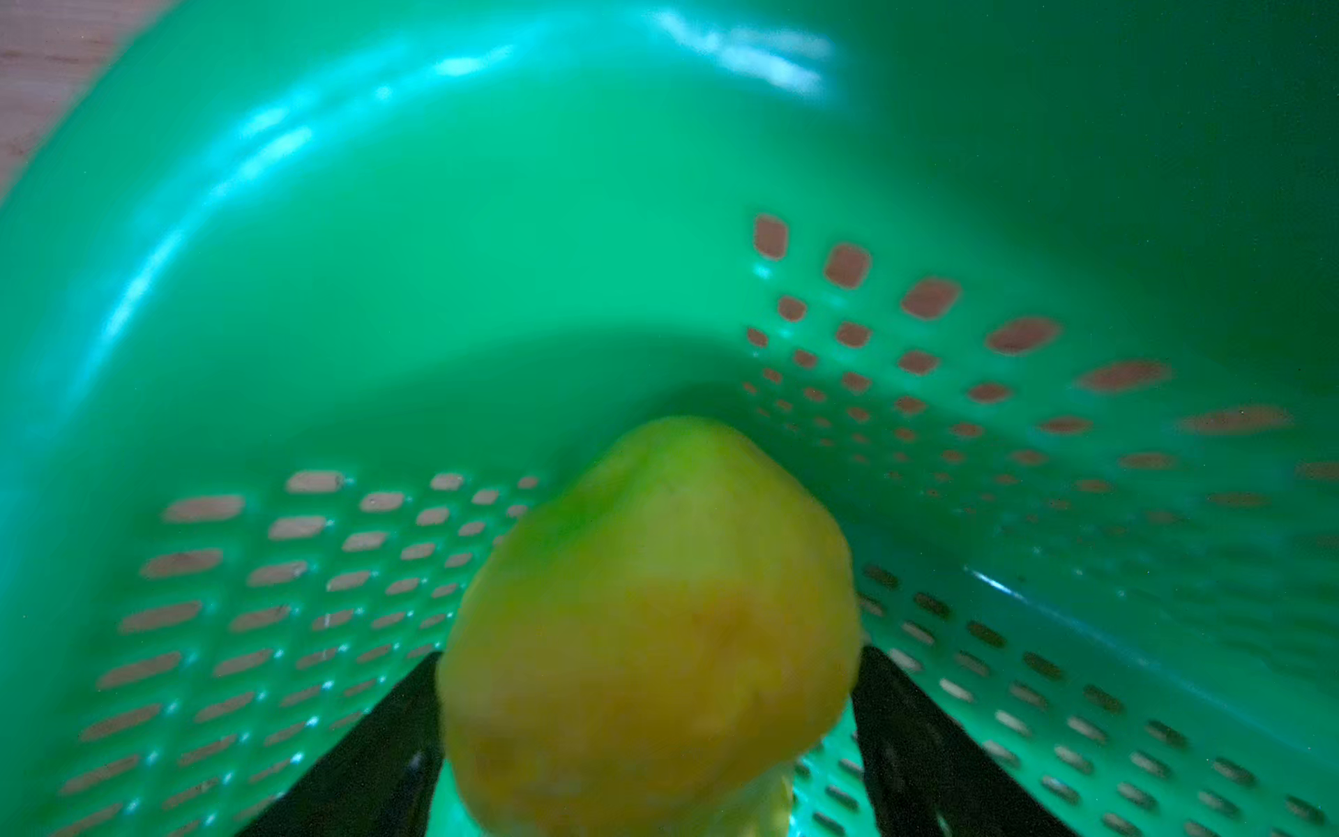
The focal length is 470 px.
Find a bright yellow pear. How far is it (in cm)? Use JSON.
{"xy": [648, 664], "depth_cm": 6.9}
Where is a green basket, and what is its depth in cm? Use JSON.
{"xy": [392, 242], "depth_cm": 5.0}
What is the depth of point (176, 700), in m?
0.071
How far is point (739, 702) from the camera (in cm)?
7.0
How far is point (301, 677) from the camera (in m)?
0.086
